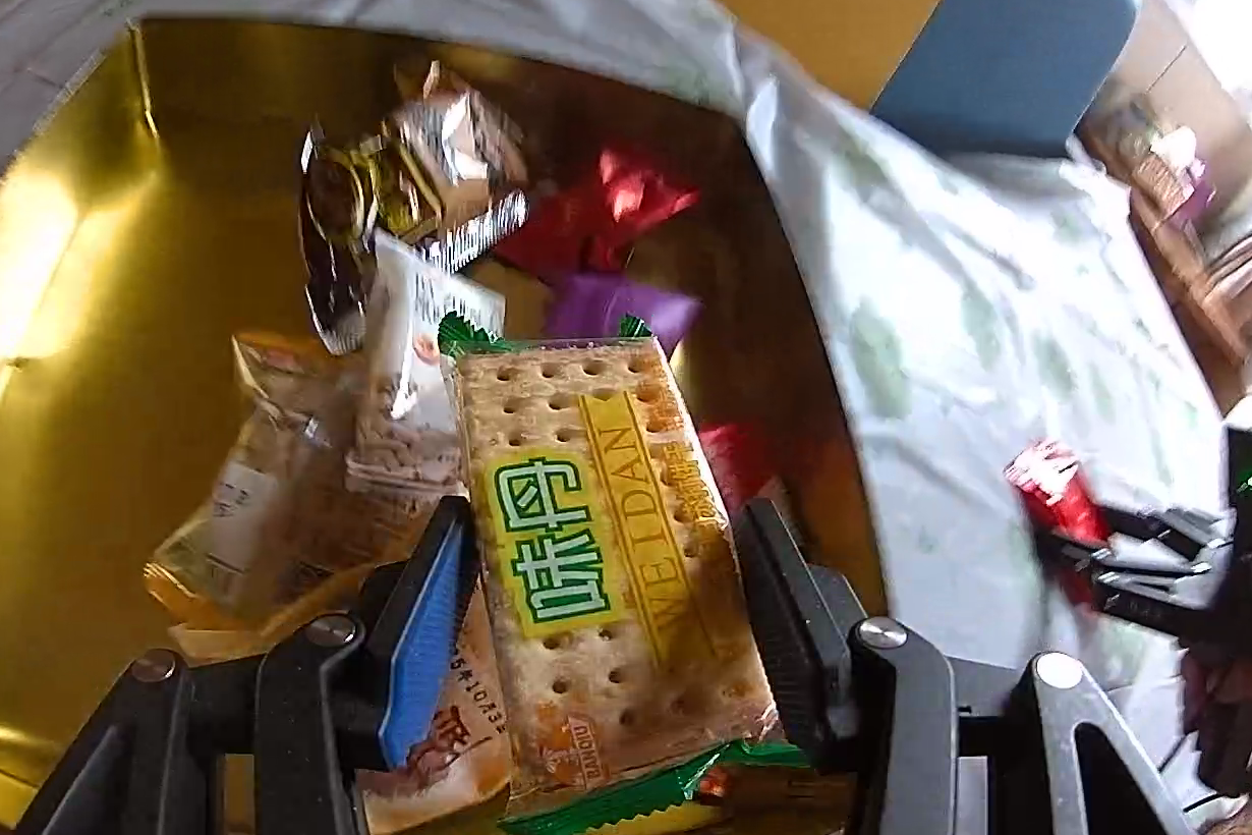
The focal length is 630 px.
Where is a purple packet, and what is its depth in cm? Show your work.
Location: (587, 305)
Edges: (551, 303), (693, 321)
Apparent span = sqrt((693 - 551)**2 + (321 - 303)**2) = 143 px
Physical span ~ 4.7 cm
Depth = focal length * physical span / apparent span = 630 * 4.7 / 143 = 20.7 cm
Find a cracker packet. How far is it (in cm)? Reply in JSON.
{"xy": [627, 659], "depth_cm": 9.3}
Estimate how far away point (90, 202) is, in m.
0.18
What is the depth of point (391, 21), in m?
0.30
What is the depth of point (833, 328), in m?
0.28
